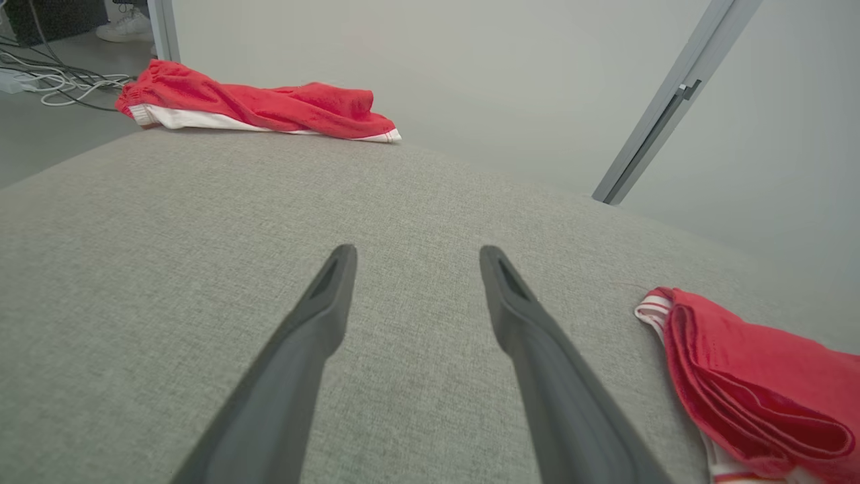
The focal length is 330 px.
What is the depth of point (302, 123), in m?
0.36
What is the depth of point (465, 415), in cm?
16.5
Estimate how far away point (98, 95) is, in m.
1.07
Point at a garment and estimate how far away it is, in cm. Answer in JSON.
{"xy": [175, 98], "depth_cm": 32.2}
